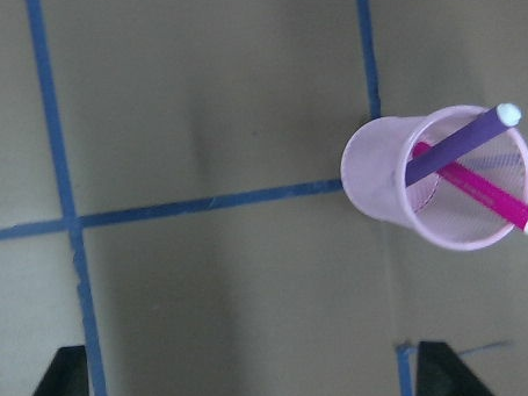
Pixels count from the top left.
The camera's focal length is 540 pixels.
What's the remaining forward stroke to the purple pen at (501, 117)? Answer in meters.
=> 0.162
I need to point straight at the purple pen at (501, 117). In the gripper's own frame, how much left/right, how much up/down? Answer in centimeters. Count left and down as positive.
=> -15.7, -6.5
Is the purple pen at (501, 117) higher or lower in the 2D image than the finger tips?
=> higher
